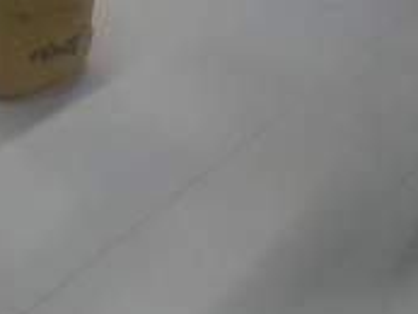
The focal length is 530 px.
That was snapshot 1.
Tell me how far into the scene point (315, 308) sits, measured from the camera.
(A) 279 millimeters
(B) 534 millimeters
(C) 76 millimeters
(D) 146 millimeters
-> A
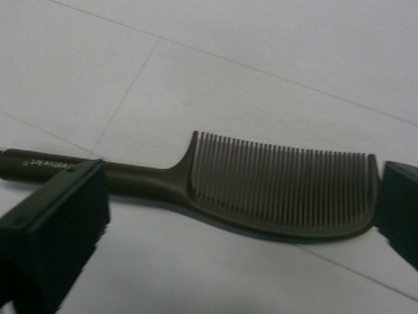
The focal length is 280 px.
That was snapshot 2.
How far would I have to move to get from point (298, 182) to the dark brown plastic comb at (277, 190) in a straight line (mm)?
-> 13 millimeters
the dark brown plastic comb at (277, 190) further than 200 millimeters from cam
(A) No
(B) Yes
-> A
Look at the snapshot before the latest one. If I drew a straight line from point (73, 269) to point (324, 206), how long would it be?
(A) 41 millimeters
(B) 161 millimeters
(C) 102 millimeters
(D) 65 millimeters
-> B
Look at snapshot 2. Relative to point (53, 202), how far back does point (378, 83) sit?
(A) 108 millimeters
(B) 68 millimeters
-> A
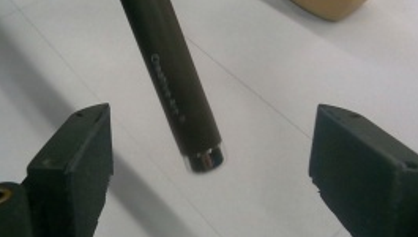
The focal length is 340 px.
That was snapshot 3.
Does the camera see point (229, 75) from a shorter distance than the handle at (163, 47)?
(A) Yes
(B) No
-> B
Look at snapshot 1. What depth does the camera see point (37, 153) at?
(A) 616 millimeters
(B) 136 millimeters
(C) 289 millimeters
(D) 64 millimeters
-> C
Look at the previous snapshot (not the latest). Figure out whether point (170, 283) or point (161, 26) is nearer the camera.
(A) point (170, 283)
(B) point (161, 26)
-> A
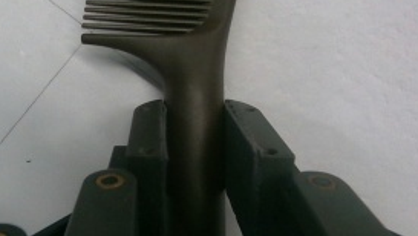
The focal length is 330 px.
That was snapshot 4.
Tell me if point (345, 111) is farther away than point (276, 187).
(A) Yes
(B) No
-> A
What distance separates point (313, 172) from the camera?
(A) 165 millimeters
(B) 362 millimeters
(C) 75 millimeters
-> C
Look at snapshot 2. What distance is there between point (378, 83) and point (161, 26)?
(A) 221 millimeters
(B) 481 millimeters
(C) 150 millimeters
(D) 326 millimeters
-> C
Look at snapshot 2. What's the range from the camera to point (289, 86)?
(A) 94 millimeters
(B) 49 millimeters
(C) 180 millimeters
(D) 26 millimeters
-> C
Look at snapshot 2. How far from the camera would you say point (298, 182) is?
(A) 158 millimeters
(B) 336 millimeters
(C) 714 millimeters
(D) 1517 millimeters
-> A
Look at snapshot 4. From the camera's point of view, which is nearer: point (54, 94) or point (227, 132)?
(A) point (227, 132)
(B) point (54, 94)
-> A
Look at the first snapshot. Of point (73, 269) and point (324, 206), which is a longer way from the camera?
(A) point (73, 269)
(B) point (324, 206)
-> B
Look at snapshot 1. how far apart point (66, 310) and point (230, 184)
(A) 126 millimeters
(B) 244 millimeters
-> A
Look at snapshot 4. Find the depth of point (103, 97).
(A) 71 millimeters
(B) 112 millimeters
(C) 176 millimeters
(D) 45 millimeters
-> B
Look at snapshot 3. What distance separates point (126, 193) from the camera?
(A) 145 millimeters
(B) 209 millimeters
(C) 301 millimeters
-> B
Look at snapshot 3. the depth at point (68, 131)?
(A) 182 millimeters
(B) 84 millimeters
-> B
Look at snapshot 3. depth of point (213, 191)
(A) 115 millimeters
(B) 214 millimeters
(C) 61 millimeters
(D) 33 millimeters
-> B
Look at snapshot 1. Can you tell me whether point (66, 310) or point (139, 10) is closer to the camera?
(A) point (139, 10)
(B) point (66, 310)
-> B
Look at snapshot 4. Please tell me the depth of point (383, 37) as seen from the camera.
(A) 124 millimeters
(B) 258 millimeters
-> A
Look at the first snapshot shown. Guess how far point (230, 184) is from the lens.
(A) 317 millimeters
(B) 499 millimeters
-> A
